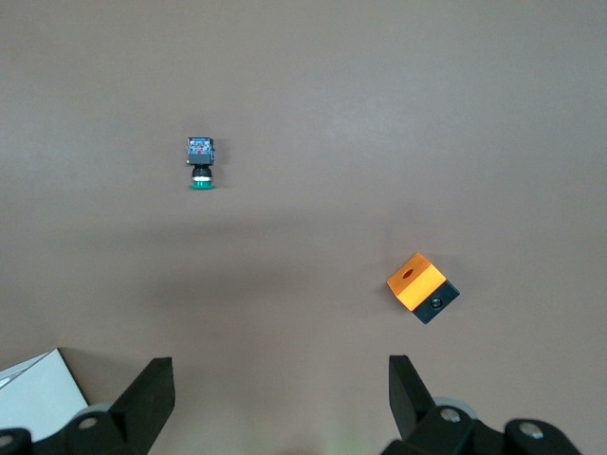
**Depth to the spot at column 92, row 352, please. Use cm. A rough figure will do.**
The camera is 64 cm from the spot at column 92, row 352.

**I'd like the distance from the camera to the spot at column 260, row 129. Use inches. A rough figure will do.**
Estimated at 23 in.

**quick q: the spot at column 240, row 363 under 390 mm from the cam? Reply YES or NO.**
NO

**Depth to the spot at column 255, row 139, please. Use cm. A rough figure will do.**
Its depth is about 58 cm.

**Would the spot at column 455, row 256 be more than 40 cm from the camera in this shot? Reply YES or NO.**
YES

